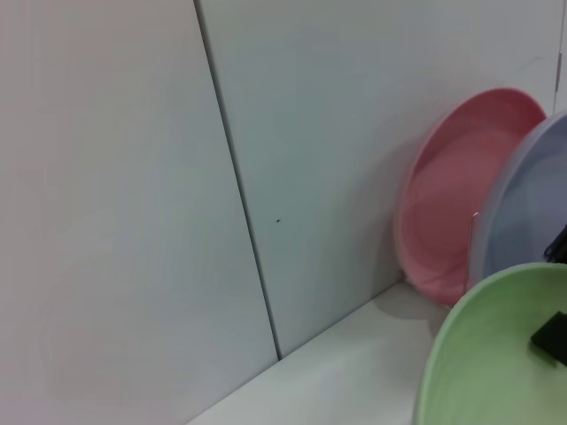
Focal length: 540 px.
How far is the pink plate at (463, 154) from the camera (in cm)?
45.9
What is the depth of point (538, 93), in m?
0.593
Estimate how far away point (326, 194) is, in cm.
45.7
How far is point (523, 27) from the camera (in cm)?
52.9
